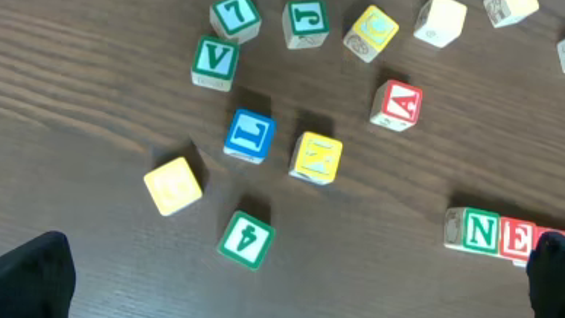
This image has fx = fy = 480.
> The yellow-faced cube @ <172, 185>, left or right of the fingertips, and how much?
8.4 cm to the left
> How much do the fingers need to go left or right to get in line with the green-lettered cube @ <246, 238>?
3.4 cm to the left
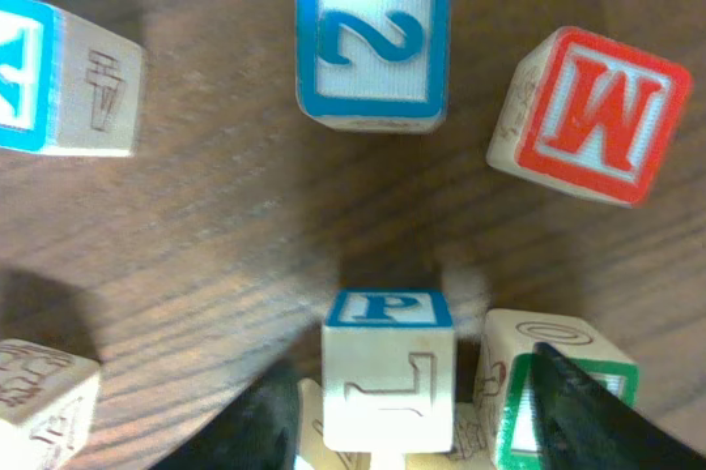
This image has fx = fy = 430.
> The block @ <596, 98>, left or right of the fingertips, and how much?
4.0 cm to the right
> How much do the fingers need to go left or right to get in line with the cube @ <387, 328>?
0.4 cm to the left
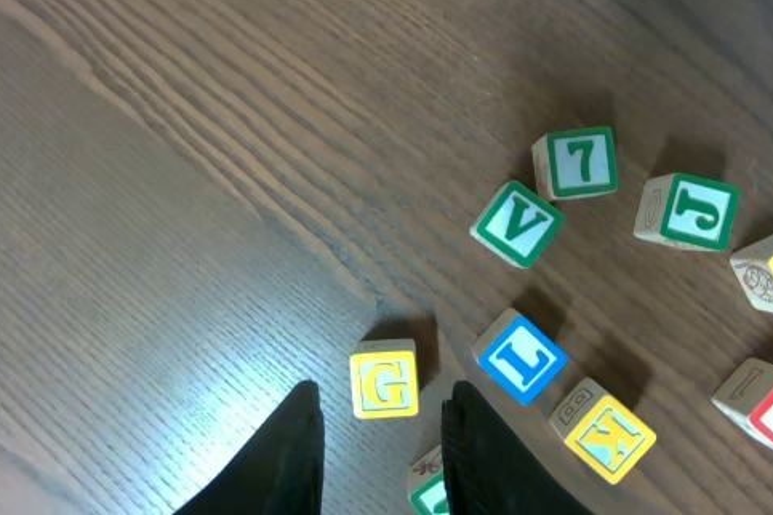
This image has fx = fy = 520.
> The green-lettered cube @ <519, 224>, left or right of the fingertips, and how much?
6.5 cm to the right
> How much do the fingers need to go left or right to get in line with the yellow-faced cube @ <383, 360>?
0.3 cm to the right
